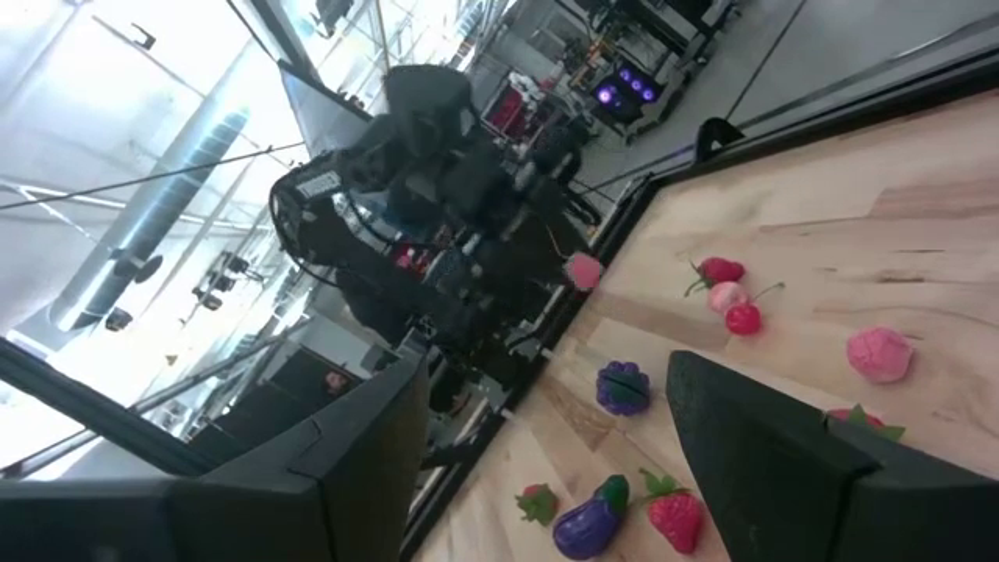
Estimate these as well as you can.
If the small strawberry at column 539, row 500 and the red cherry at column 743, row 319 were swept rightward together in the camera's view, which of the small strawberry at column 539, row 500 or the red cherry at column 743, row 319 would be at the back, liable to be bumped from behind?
The small strawberry.
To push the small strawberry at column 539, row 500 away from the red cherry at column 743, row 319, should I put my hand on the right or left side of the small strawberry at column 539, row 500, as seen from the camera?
Right.
